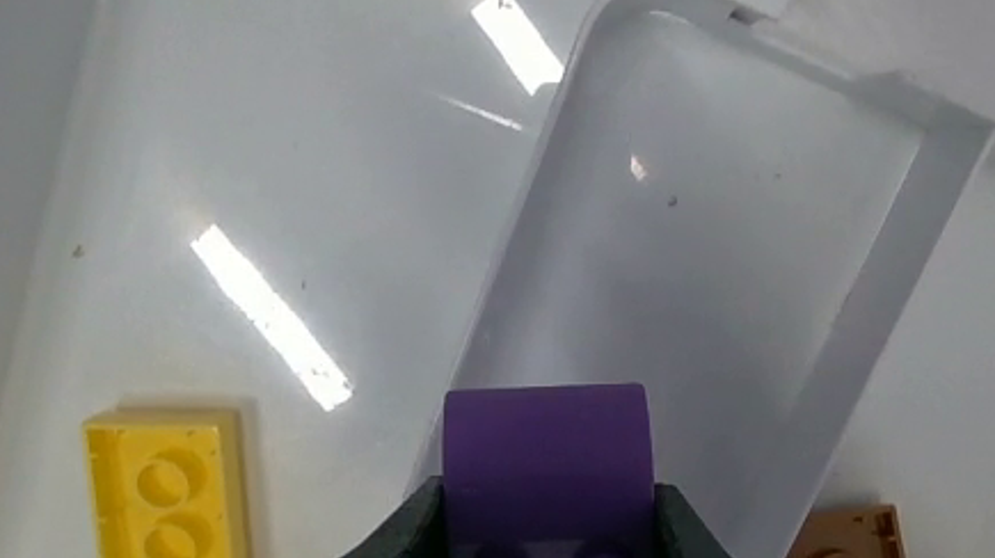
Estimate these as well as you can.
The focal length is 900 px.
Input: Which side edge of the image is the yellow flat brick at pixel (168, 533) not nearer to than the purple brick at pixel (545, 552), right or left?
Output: Right.
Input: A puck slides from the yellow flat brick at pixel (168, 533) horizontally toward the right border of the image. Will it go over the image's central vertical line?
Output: Yes.
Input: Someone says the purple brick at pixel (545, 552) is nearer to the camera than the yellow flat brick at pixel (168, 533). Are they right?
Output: Yes.
